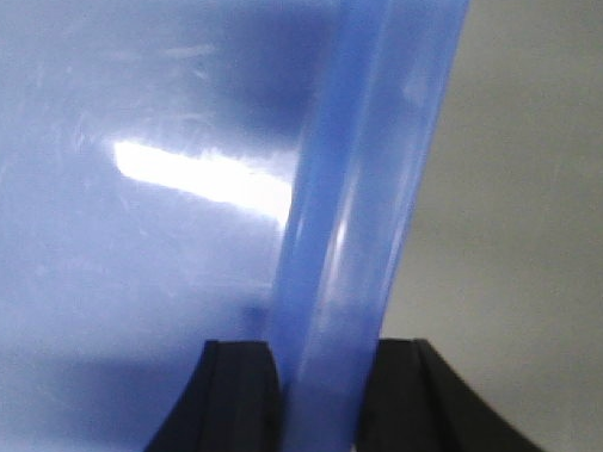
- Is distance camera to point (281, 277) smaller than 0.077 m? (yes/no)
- no
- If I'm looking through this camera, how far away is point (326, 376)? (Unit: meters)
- about 0.099 m
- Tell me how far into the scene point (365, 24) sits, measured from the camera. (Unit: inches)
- about 5.1 in
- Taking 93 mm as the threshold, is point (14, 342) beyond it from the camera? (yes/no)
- yes
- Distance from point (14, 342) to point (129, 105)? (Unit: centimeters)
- about 6.8 cm
